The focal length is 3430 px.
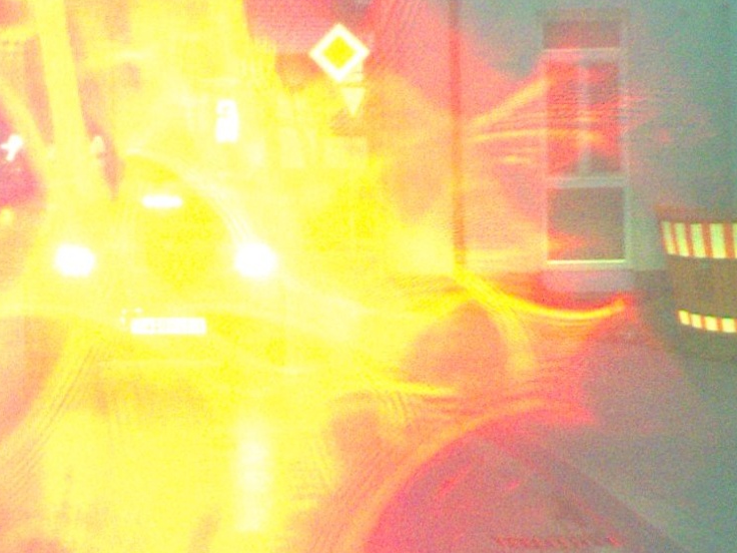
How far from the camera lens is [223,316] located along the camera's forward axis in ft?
75.7

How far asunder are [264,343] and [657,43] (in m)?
13.0

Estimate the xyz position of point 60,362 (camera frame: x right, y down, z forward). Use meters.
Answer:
(-2.07, 0.57, 23.09)

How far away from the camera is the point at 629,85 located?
35245 millimetres

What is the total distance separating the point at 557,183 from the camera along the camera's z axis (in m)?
35.1

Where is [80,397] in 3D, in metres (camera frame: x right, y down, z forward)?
(-1.91, 0.79, 22.85)

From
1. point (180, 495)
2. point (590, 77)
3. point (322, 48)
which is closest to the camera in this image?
point (180, 495)

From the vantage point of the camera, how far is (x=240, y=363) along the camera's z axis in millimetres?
23078

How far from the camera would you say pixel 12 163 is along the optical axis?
55414 mm

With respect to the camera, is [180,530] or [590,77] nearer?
[180,530]

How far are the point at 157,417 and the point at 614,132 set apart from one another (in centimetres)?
1307

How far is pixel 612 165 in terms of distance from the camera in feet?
116

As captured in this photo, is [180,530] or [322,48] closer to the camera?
[180,530]

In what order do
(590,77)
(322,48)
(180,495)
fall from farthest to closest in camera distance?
(322,48) → (590,77) → (180,495)

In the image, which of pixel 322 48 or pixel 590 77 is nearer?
pixel 590 77

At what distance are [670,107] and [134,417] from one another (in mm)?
13247

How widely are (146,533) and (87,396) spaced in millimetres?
987

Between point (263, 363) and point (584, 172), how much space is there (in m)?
12.5

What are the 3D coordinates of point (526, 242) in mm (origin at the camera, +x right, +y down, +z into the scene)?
(1615, -343, 35011)

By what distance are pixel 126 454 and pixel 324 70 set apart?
73.1 ft

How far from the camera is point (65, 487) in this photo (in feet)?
75.2

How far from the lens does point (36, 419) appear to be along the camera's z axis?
2283 centimetres

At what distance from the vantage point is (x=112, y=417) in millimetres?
22962
